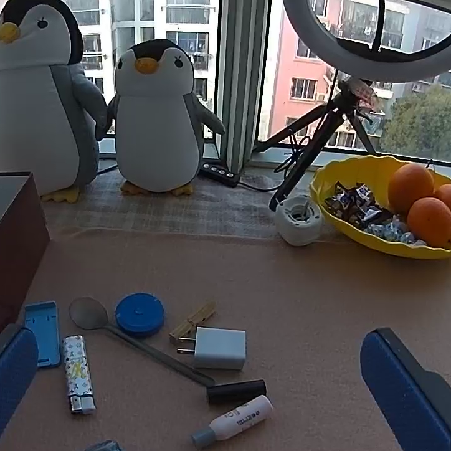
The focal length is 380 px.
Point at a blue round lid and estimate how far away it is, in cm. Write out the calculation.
Location: (138, 312)
Opposite edges: (115, 314), (163, 314)
Apparent size = 163 - 115 = 48 px
True size: about 4.9 cm
Distance = focal length * true size / apparent size = 380 * 4.9 / 48 = 38.8 cm
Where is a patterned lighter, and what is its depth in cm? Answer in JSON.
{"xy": [76, 360], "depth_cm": 33.2}
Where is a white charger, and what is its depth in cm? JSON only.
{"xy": [218, 349], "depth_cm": 33.6}
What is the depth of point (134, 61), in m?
0.457
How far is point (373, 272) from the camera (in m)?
0.444
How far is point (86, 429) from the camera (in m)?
0.288
